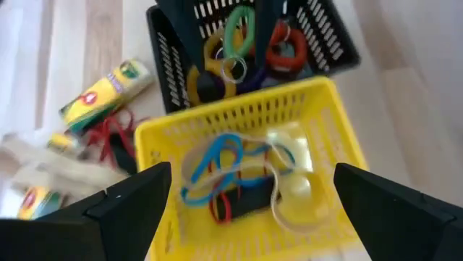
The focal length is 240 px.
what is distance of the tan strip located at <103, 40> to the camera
The tan strip located at <103, 40> sits 27.5 cm from the camera.

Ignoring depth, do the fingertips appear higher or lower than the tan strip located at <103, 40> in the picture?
In the picture, the fingertips appear lower than the tan strip located at <103, 40>.

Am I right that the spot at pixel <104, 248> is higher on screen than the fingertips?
No.

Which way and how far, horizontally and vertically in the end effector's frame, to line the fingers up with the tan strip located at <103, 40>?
To line the gripper up with the tan strip located at <103, 40> in its own frame, it should move 16.2 cm left and 5.9 cm up.

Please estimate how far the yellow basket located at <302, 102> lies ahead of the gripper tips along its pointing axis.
The approach-axis offset between the TCP and the yellow basket located at <302, 102> is 9.3 cm.

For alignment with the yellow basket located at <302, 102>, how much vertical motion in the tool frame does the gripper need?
In the tool frame, the up-or-down offset from the tool line to the yellow basket located at <302, 102> is 1.0 cm up.

